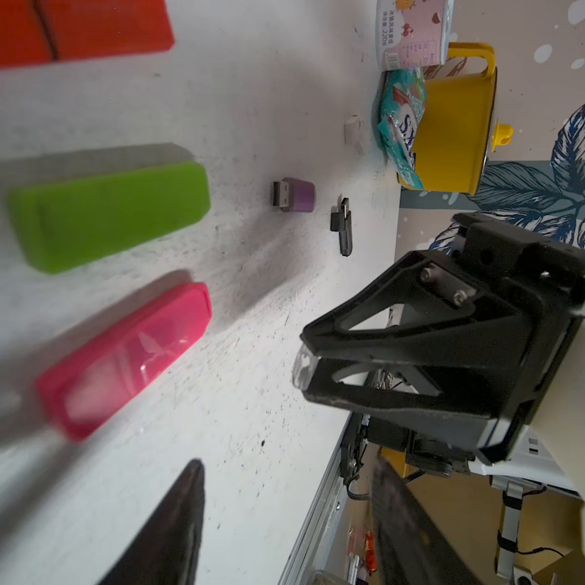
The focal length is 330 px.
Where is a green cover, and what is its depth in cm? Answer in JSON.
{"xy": [82, 220], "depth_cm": 7.5}
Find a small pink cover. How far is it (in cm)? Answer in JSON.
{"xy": [99, 379], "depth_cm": 8.5}
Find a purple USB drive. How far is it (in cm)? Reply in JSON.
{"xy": [294, 193], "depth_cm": 17.9}
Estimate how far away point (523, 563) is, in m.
0.75
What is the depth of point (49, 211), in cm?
6.9
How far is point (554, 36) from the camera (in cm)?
51.6
